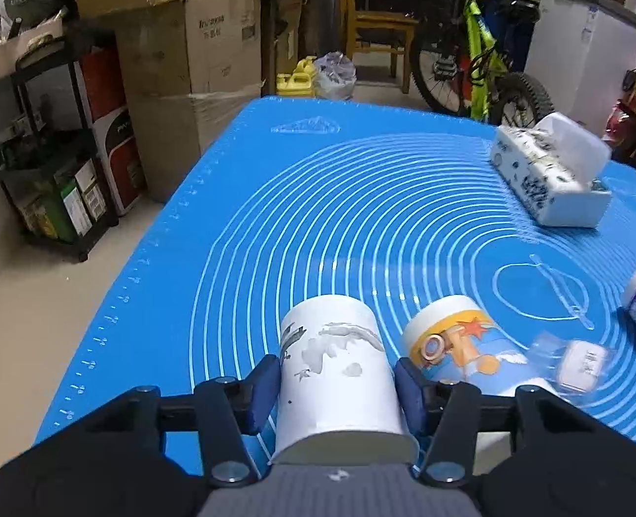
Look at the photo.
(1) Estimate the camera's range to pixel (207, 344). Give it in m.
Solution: 0.222
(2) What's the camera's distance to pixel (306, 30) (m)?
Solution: 1.568
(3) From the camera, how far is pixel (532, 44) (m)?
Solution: 1.393
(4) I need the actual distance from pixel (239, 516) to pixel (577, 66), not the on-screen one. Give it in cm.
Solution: 159.9
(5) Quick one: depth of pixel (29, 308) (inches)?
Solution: 30.7
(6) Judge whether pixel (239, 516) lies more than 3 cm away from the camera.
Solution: yes
